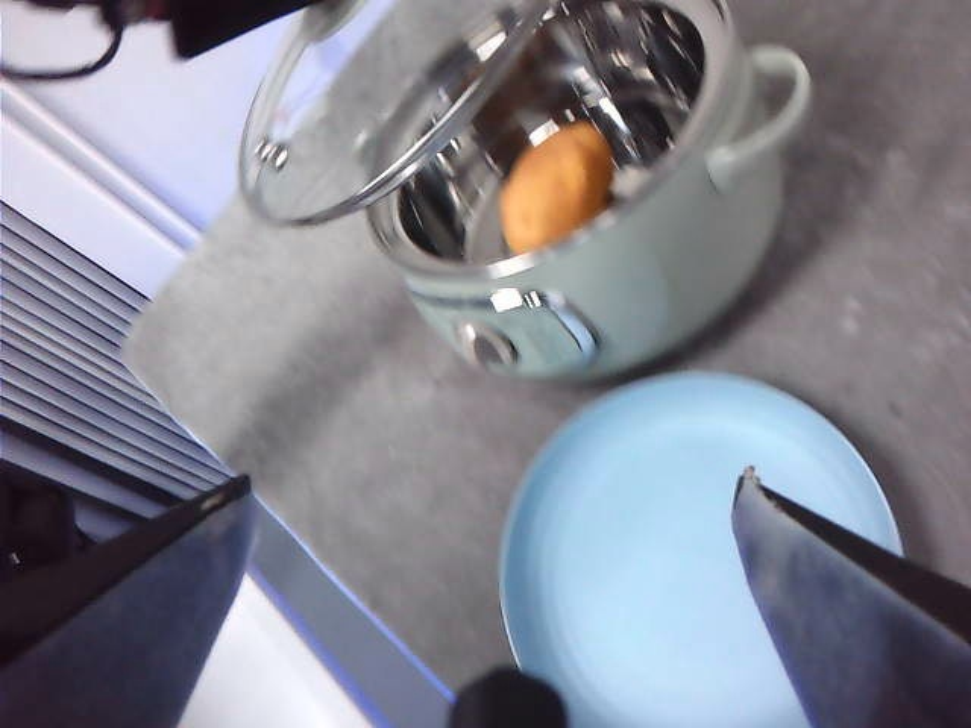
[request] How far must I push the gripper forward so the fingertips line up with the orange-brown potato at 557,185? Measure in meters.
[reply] Around 0.308 m to go.
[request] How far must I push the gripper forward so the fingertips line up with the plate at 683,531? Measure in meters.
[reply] Around 0.196 m to go.
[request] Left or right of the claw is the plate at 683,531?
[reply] Going by the photo, right.
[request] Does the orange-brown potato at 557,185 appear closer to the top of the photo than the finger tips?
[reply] Yes.
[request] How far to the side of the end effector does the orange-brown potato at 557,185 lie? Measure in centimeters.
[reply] From here, 3.7 cm to the right.
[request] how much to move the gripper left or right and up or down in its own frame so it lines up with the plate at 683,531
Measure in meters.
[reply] It's 0.101 m to the right and 0.147 m down in the gripper's frame.
